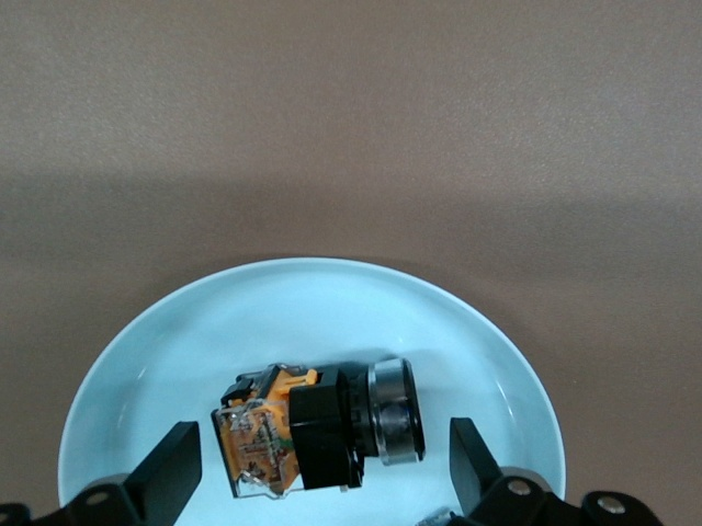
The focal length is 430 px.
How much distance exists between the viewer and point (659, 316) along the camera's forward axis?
6.48 inches

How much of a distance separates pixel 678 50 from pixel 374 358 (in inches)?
5.98

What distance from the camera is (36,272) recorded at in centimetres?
15.9

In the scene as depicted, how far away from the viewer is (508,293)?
162 millimetres

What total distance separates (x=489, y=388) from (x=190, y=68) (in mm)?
160

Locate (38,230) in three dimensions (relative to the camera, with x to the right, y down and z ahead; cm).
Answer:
(-11.7, -1.4, 15.6)

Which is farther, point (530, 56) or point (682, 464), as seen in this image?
point (682, 464)

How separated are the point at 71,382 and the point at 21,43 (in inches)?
4.93

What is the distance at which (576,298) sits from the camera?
16.3 centimetres

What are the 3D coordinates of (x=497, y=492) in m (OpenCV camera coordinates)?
(0.035, 0.055, 0.103)

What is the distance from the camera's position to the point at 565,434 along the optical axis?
0.575 ft

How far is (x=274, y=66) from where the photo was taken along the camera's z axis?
14.5 centimetres

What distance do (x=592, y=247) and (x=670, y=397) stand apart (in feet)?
0.241

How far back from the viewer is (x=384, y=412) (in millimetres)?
139

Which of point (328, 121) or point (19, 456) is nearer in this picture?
point (328, 121)

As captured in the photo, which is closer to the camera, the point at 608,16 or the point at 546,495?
the point at 546,495

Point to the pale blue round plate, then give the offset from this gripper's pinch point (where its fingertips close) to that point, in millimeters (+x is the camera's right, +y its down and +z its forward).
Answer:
(329,307), offset (1, -47, -5)

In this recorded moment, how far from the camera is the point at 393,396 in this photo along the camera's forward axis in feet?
0.458
